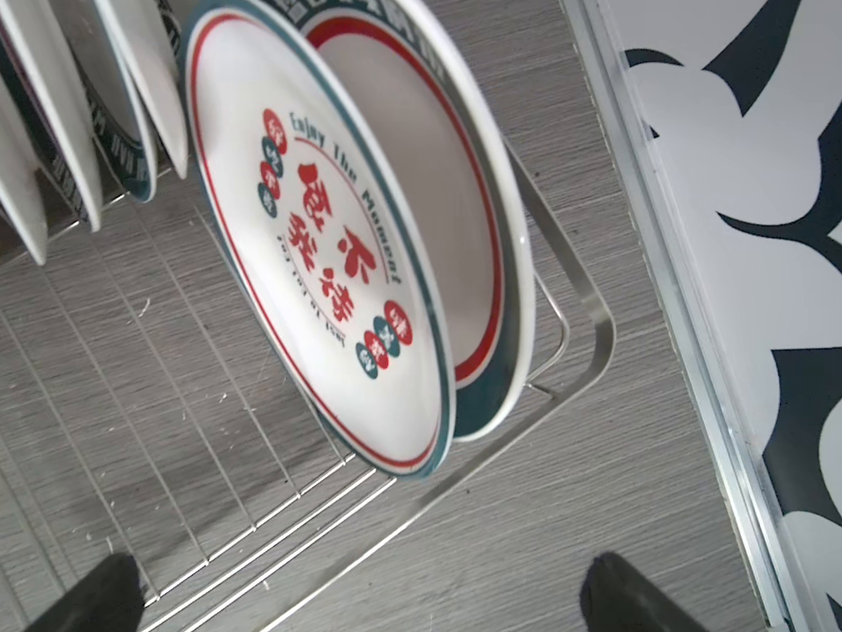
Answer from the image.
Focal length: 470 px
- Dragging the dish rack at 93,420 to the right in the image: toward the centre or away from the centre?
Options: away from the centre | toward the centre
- toward the centre
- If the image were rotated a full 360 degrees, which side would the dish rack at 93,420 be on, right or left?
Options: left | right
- left
